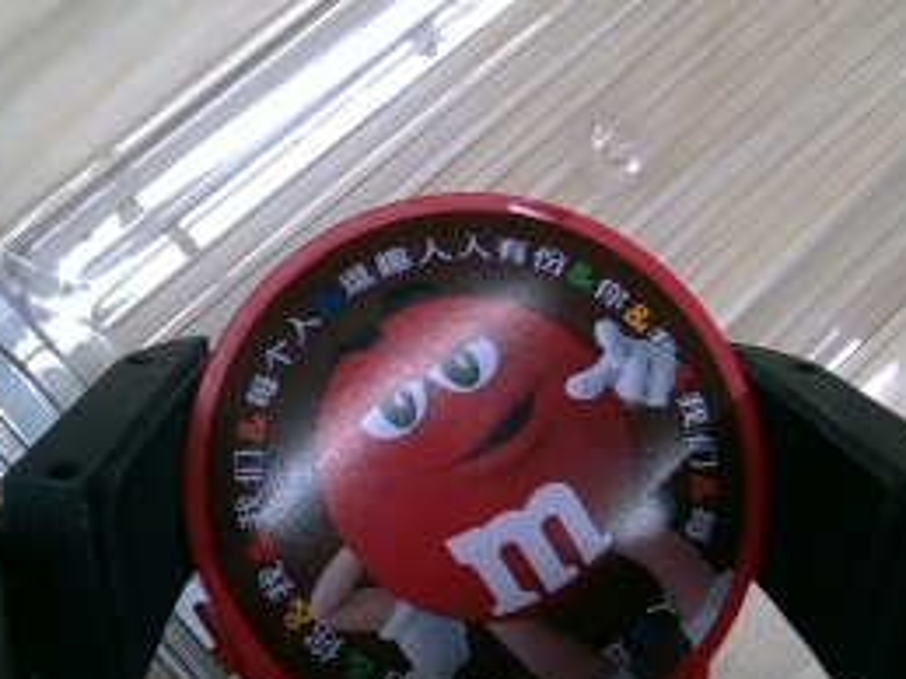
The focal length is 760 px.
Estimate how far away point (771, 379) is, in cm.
9.0
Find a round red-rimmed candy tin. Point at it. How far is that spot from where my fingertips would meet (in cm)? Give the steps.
Where the fingertips would meet: at (477, 406), depth ≈ 11.2 cm
Round red-rimmed candy tin: at (477, 477), depth ≈ 8.0 cm
Forward = object depth - fingertip depth = 8.0 - 11.2 = -3.2 cm
Right of the fingertips ≈ -0.3 cm
Down from the fingertips ≈ 0.7 cm
Total distance = sqrt(forward^2 + right^2 + down^2) = sqrt((-3.2)^2 + (-0.3)^2 + 0.7^2) = 3.3 cm
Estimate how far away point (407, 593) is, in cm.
7.9
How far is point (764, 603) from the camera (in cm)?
17.3
